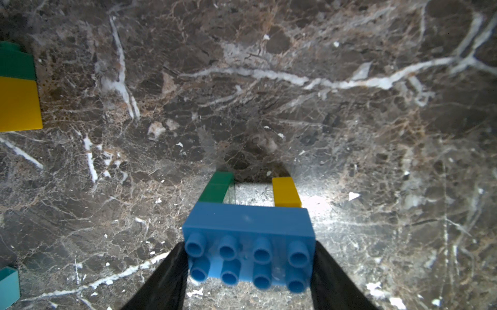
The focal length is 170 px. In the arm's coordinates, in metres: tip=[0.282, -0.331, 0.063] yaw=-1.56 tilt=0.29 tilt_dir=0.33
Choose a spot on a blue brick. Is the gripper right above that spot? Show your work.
Blue brick: at (252, 243)
Where the gripper would land: (244, 248)
Offset right in the picture ≈ 0.005 m
Offset up in the picture ≈ 0.012 m
Picture right, in the arm's axes = (cos(yaw), sin(yaw)) = (cos(-1.56), sin(-1.56)) = (0.011, -1.000)
Picture up, in the arm's axes = (-sin(yaw), cos(yaw)) = (1.000, 0.011)
Move = offset right × picture right + offset up × picture up = 0.005 × (0.011, -1.000) + 0.012 × (1.000, 0.011) = (0.012, -0.005) m
New position = tip + move = (0.282, -0.331) + (0.012, -0.005) = (0.294, -0.336) m
Distance to move = √(0.012² + (-0.005)²) = 0.013 m
Lined up (within 0.02 m)? 0.013 < 0.02, so yes
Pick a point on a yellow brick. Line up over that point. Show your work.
Yellow brick: at (287, 198)
Where the gripper would land: (244, 248)
Offset right in the picture ≈ 0.025 m
Offset up in the picture ≈ 0.020 m
Picture right, in the arm's axes = (cos(yaw), sin(yaw)) = (cos(-1.56), sin(-1.56)) = (0.011, -1.000)
Picture up, in the arm's axes = (-sin(yaw), cos(yaw)) = (1.000, 0.011)
Move = offset right × picture right + offset up × picture up = 0.025 × (0.011, -1.000) + 0.020 × (1.000, 0.011) = (0.020, -0.025) m
New position = tip + move = (0.282, -0.331) + (0.020, -0.025) = (0.302, -0.356) m
Distance to move = √(0.020² + (-0.025)²) = 0.032 m
Lined up to begin with (within 0.02 m)? 0.032 ≥ 0.02, so no
